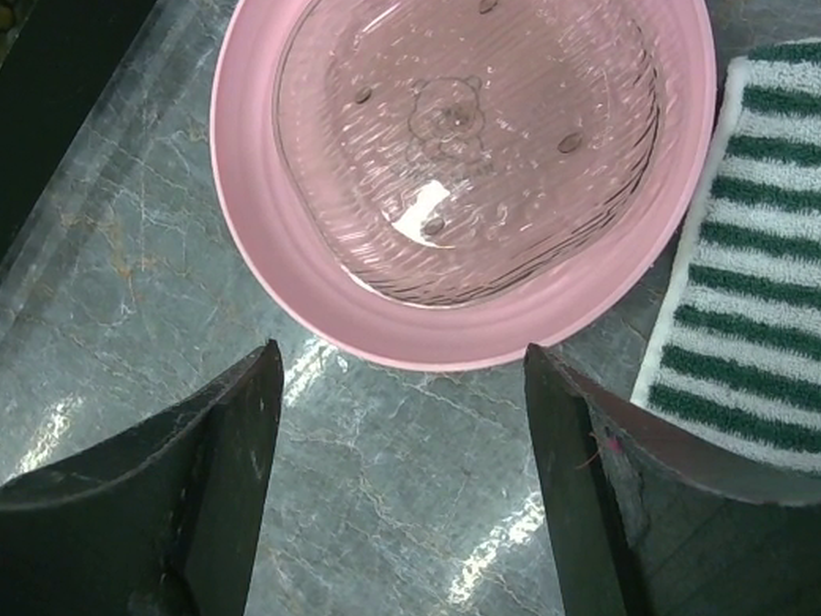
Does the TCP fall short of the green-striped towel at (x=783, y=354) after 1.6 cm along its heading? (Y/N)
Y

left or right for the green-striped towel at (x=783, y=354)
Measured against the claw, the green-striped towel at (x=783, y=354) lies right.

